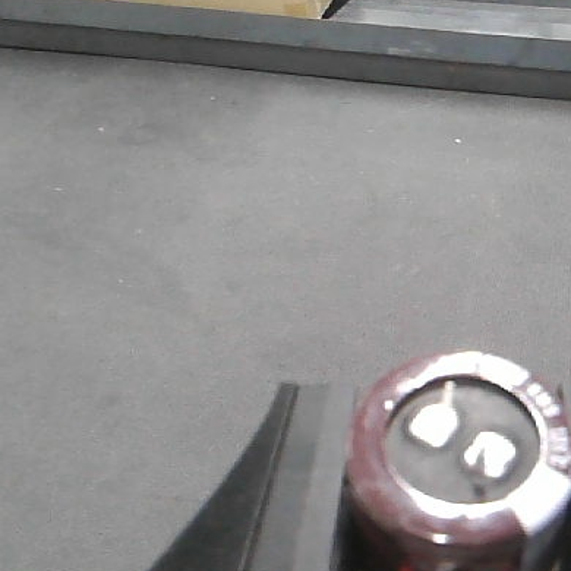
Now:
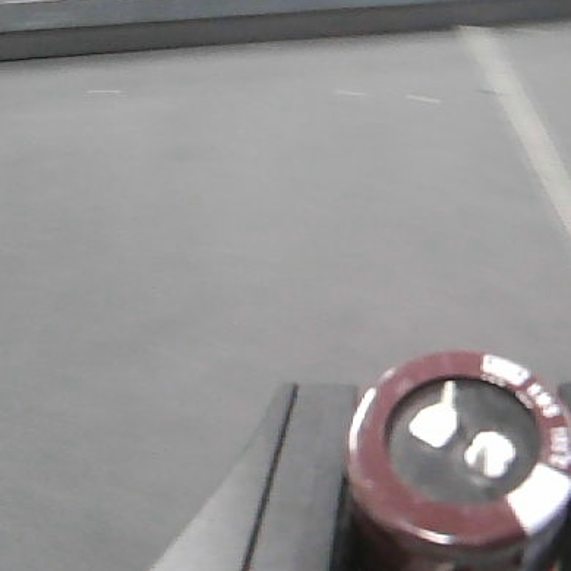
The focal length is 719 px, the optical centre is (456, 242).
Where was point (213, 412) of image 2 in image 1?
[230, 449]
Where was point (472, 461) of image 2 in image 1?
moved
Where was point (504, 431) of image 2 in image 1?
moved
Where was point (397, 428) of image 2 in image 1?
moved
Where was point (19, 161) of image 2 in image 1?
[33, 173]
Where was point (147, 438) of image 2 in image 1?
[161, 477]
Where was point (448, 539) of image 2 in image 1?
moved
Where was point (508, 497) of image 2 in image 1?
moved
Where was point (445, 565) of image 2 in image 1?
moved
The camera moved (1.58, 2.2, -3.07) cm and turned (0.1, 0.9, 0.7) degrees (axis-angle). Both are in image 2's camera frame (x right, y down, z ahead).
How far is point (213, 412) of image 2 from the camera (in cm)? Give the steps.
Same point in image 1: (230, 449)
Lens distortion: small
Corrected for the turn = (230, 449) rotated by (-0.1, -0.9, -0.7) degrees = (220, 454)
Parallax in y = 454 - 412 = 42 px
Pixels from centre = 454 - 242 = 212 px
Depth = (focal length * move down - pixels from centre * move ahead) / parallax = (719 * 2.2 - 212 * (-3.07)) / 42 = (1581.8 - (-650.84)) / 42 = 2232.64 / 42 = 53.2 cm
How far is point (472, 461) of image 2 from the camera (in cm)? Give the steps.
Same point in image 1: it moved, so can't triangulate
Depth by eye ~ 9.3 cm
